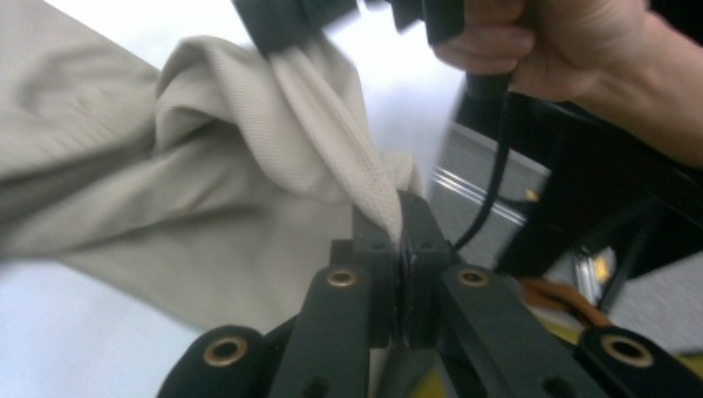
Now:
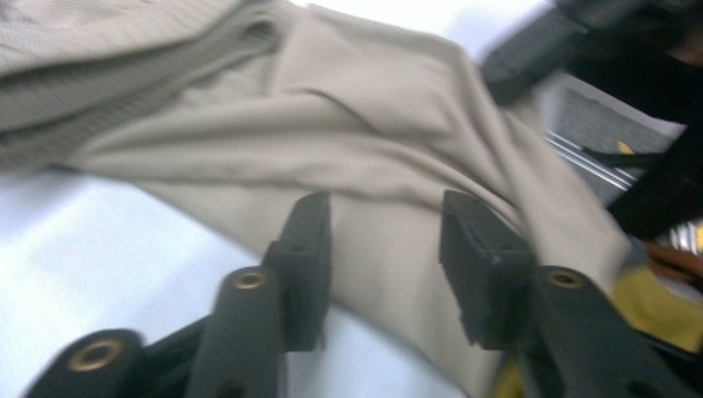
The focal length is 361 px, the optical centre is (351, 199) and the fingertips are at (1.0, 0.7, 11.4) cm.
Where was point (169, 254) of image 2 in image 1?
[94, 320]
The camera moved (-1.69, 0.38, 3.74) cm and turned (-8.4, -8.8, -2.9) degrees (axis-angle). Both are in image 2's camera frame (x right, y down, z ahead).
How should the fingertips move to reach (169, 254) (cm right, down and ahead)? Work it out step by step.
Match in image 1: (94, 320)
Lens distortion: small
Corrected for the turn = (94, 320) rotated by (8.4, 8.8, 2.9) degrees = (173, 245)
Parallax in y = 245 - 254 = -9 px, too small to triangulate
Depth by eye ≈ 10.1 cm
Right of the camera = (x - centre x) · depth / focal length = (169 - 351) · 10.1 / 361 = -5.1 cm
Down from the camera = (y - centre y) · depth / focal length = (254 - 199) · 10.1 / 361 = 1.5 cm
From the fingertips = (right, down, depth) - fingertips = (-5.1, 1.5, 10.1) - (1.0, 0.7, 11.4) = (-6.1, 0.8, -1.3) cm
Between the fingers? no
